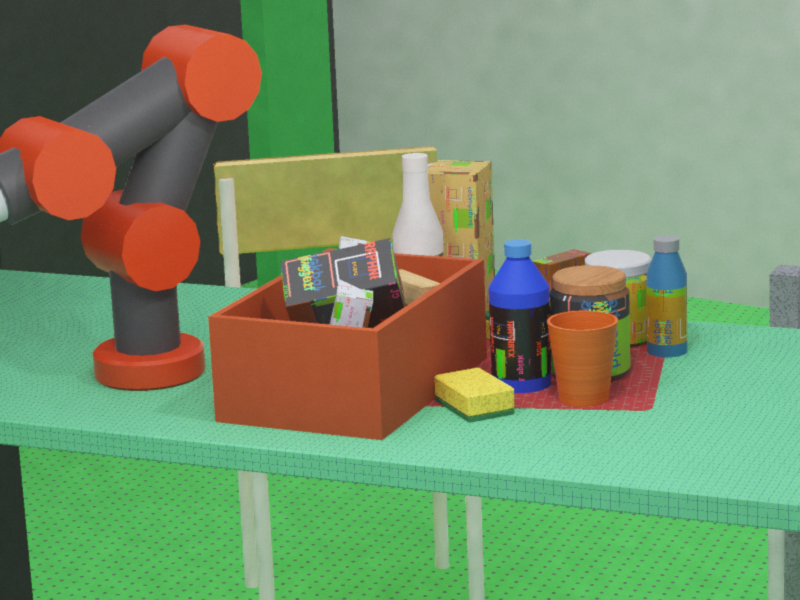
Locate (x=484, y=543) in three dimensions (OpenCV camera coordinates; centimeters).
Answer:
(17.3, 49.7, 445.1)

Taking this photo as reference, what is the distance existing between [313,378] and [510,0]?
4068mm

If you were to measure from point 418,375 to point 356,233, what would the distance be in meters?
1.775

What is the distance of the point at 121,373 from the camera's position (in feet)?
8.176

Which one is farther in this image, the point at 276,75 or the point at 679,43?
the point at 679,43

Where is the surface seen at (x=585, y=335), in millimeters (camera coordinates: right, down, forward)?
(199, 38, 2343)

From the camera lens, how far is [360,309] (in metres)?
2.337

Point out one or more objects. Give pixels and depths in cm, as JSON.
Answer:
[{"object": "bottle", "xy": [666, 300], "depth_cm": 251.6}, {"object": "sponge", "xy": [474, 395], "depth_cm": 233.7}]

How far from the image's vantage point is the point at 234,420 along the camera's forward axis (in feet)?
7.767

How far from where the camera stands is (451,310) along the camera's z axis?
244.9cm

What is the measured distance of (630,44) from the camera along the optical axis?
605.0 cm

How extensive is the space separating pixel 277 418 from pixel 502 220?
4151mm

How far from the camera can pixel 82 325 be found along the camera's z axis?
2.766 meters

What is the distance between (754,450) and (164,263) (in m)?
0.704

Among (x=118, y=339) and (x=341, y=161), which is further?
(x=341, y=161)

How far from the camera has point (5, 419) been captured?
2.418m

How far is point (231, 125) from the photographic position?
248.97 inches

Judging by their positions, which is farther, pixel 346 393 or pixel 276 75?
pixel 276 75
